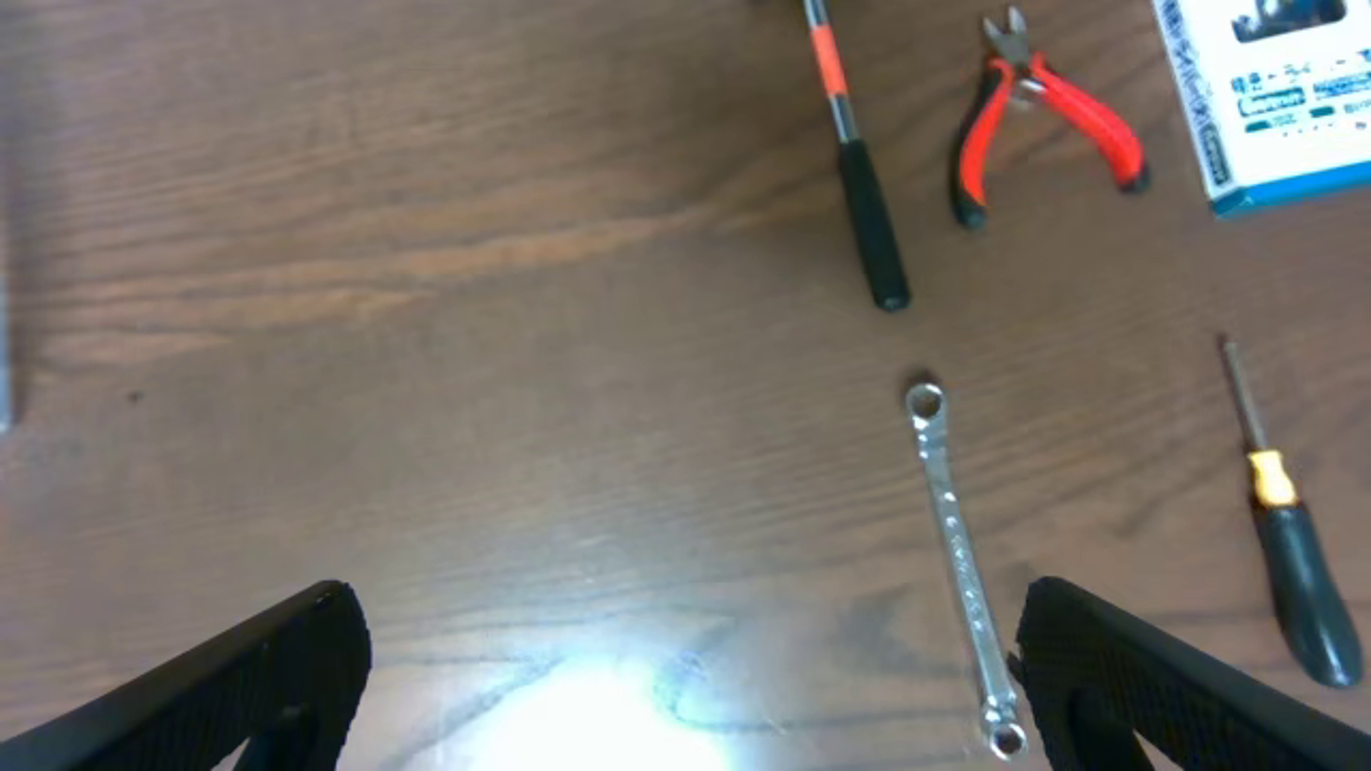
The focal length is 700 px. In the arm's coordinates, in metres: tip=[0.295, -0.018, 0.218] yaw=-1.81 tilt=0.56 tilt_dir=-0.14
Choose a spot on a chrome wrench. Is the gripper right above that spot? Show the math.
Chrome wrench: pixel (926, 403)
Where the gripper would land: (709, 524)
Offset right in the picture ≈ 0.100 m
Offset up in the picture ≈ 0.056 m
Picture right, in the arm's axes = (cos(yaw), sin(yaw)) = (cos(-1.81), sin(-1.81)) = (-0.237, -0.972)
Picture up, in the arm's axes = (-sin(yaw), cos(yaw)) = (0.972, -0.237)
Move = offset right × picture right + offset up × picture up = 0.100 × (-0.237, -0.972) + 0.056 × (0.972, -0.237) = (0.031, -0.110) m
Goal = tip + move = (0.295, -0.018) + (0.031, -0.110) = (0.326, -0.128) m
Distance to move = √(0.031² + (-0.110)²) = 0.114 m
Lined up (within 0.02 m)? 0.114 ≥ 0.02, so no
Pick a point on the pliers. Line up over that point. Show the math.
Pliers: pixel (1020, 65)
Where the gripper would land: (709, 524)
Offset right in the picture ≈ 0.146 m
Offset up in the picture ≈ 0.216 m
Picture right, in the arm's axes = (cos(yaw), sin(yaw)) = (cos(-1.81), sin(-1.81)) = (-0.237, -0.972)
Picture up, in the arm's axes = (-sin(yaw), cos(yaw)) = (0.972, -0.237)
Move = offset right × picture right + offset up × picture up = 0.146 × (-0.237, -0.972) + 0.216 × (0.972, -0.237) = (0.175, -0.193) m
Goal = tip + move = (0.295, -0.018) + (0.175, -0.193) = (0.470, -0.211) m
Distance to move = √(0.175² + (-0.193)²) = 0.261 m
Lined up already (within 0.02 m)? 0.261 ≥ 0.02, so no
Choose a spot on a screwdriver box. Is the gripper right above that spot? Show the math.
Screwdriver box: pixel (1269, 54)
Where the gripper would land: (709, 524)
Offset right in the picture ≈ 0.248 m
Offset up in the picture ≈ 0.210 m
Picture right, in the arm's axes = (cos(yaw), sin(yaw)) = (cos(-1.81), sin(-1.81)) = (-0.237, -0.972)
Picture up, in the arm's axes = (-sin(yaw), cos(yaw)) = (0.972, -0.237)
Move = offset right × picture right + offset up × picture up = 0.248 × (-0.237, -0.972) + 0.210 × (0.972, -0.237) = (0.145, -0.291) m
Goal = tip + move = (0.295, -0.018) + (0.145, -0.291) = (0.440, -0.309) m
Distance to move = √(0.145² + (-0.291)²) = 0.325 m
Lined up (within 0.02 m)? 0.325 ≥ 0.02, so no
